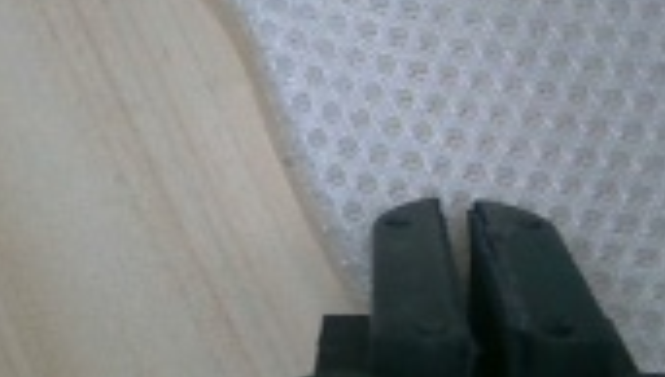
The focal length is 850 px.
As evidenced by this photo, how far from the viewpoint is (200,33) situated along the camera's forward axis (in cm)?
12.2

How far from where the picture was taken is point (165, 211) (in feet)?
0.394

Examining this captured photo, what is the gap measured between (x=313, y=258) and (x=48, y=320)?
3.9 cm

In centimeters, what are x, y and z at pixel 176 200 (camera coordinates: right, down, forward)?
(-2.2, 0.2, 12.0)

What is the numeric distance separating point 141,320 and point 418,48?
0.176ft

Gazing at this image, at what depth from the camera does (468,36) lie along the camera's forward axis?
0.114m

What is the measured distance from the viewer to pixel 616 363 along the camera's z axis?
0.069m

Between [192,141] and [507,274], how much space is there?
57 mm

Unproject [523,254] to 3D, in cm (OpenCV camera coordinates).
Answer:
(1.9, 0.7, 8.4)

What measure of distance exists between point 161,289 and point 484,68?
5.4 cm

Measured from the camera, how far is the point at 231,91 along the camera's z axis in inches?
4.74

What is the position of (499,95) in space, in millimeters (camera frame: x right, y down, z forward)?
(23, -12, 113)

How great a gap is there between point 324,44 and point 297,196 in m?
0.021

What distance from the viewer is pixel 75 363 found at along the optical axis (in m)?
0.120

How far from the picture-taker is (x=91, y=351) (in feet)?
0.394

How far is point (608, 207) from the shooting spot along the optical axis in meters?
0.109

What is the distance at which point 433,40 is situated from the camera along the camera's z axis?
115mm

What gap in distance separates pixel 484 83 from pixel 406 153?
0.014 metres
